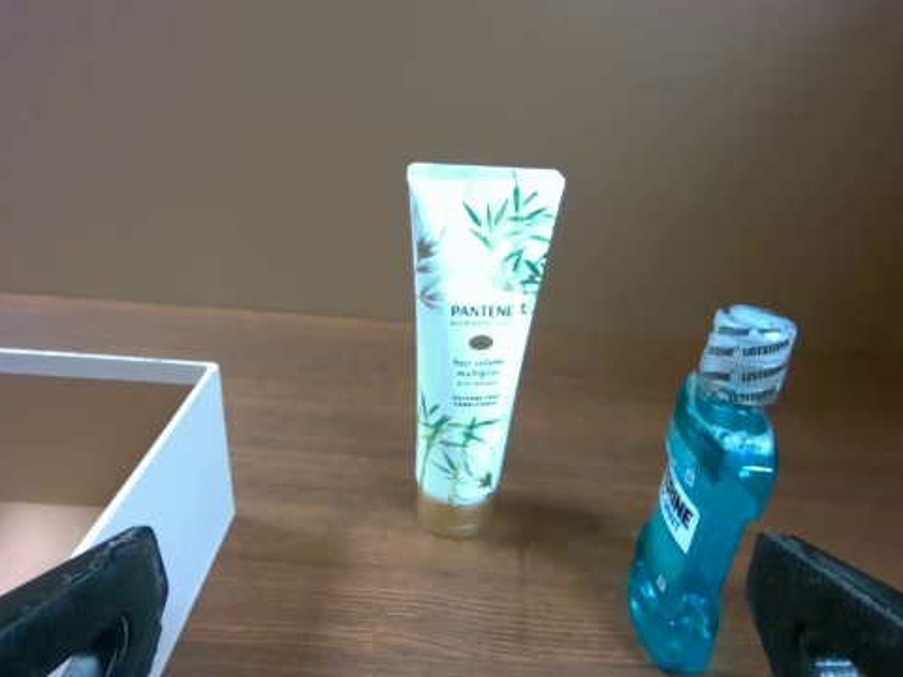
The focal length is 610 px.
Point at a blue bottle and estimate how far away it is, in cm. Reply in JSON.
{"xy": [717, 480], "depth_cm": 24.6}
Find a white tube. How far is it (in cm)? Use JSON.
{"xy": [484, 207], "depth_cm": 29.5}
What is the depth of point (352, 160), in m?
0.56
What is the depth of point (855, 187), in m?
0.58
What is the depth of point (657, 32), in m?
0.52
